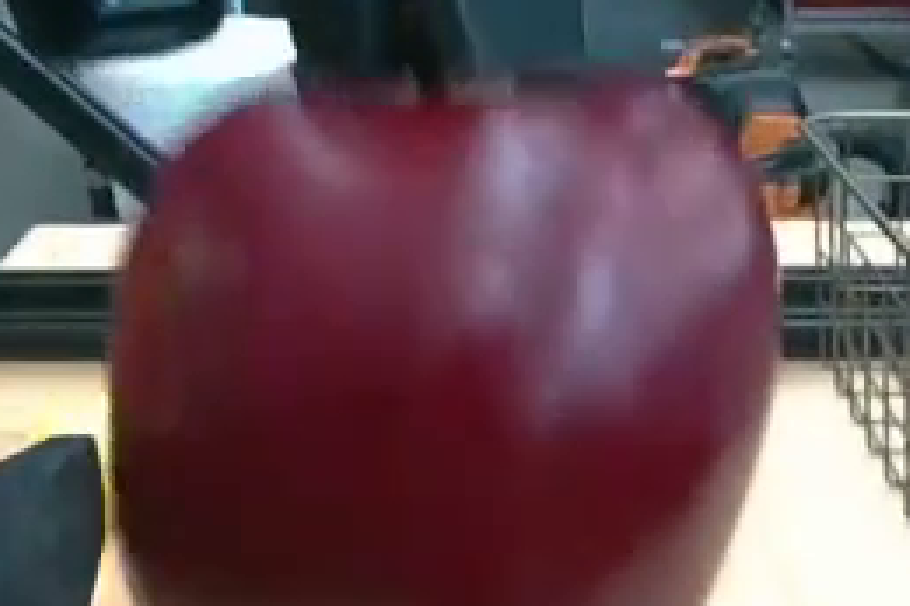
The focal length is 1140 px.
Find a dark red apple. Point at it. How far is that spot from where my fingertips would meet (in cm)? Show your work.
Where the fingertips would meet: at (530, 488), depth ≈ 10.9 cm
Dark red apple: at (446, 327), depth ≈ 9.0 cm
Forward = object depth - fingertip depth = 9.0 - 10.9 = -1.9 cm
Right of the fingertips ≈ -0.8 cm
Down from the fingertips ≈ -1.6 cm
Distance = sqrt(forward^2 + right^2 + down^2) = sqrt((-1.9)^2 + (-0.8)^2 + (-1.6)^2) = 2.6 cm
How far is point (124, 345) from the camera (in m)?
0.105
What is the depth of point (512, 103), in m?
0.103
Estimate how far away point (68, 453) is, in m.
0.101
